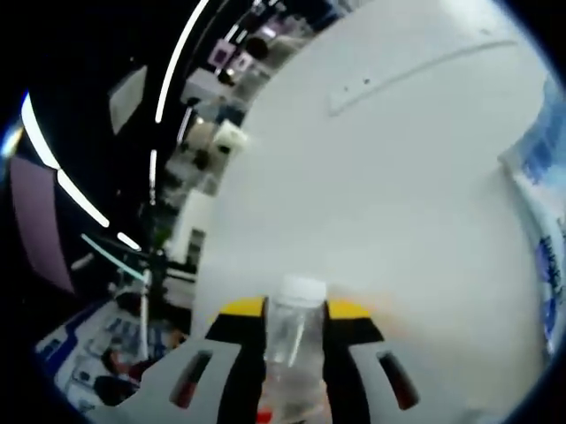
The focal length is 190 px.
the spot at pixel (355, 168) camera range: 6.0 in
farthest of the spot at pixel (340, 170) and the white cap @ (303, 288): the spot at pixel (340, 170)
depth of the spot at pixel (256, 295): 8.0 in
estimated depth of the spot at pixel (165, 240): 102.7 in
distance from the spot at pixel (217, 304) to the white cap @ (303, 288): 10.1 in
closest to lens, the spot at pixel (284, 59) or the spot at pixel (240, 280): the spot at pixel (240, 280)
